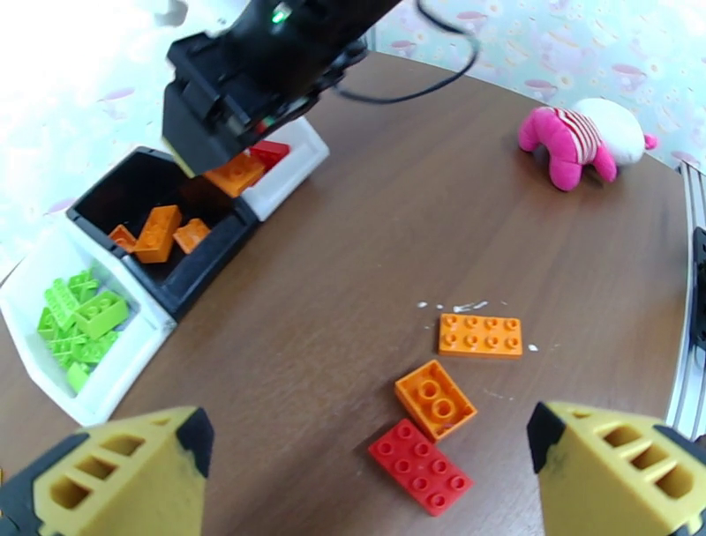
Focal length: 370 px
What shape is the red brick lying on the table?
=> It is rectangular, with round studs on top.
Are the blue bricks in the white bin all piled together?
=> The bricks piled in that white bin are green, not blue.
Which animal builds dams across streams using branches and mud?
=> A beaver
So how far away from us is the red brick at column 420, row 465 in this picture (centimetres)? Reply in plain English.
=> Around 19.5 cm.
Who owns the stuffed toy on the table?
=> The photo doesn't show who owns the stuffed toy, so I can't tell.
